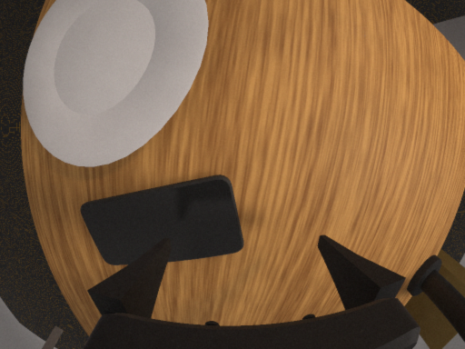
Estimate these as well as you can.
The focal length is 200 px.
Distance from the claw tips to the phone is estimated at 6.7 cm.
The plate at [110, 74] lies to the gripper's left.
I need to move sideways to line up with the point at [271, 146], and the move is 2.0 cm to the right.
